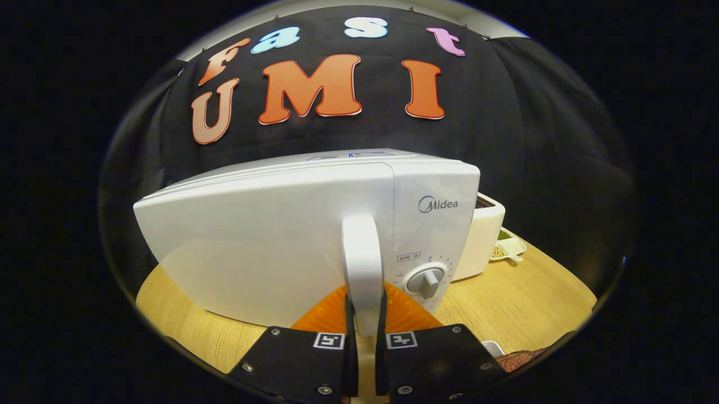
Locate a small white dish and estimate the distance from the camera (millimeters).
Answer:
[508, 249], 318 millimeters

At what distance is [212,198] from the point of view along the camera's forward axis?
96 millimetres

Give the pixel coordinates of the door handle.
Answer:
[362,264]

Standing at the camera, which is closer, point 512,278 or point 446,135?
point 512,278

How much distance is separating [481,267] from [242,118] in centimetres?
81.0

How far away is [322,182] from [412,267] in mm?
100

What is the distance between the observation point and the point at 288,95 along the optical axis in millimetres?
436

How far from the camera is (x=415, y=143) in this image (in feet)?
1.788

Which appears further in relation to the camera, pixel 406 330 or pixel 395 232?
pixel 395 232

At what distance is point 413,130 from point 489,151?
33.2 centimetres

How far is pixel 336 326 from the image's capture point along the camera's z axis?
7.9 centimetres

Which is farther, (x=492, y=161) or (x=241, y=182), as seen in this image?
(x=492, y=161)

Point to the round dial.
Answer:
[426,280]

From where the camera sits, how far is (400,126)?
51.7 centimetres

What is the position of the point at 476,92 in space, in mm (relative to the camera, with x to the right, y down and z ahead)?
(433, -519, 466)

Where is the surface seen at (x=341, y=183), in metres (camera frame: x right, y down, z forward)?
(-0.013, -0.017, 0.102)

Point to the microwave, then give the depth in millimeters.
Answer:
[269,247], 115 millimeters

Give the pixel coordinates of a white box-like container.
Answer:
(483, 241)

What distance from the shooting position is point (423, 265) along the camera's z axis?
0.449 ft

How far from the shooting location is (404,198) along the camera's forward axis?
0.111 m

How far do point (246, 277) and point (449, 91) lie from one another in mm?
759

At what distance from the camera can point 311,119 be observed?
48.5cm

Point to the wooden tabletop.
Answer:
[522,303]
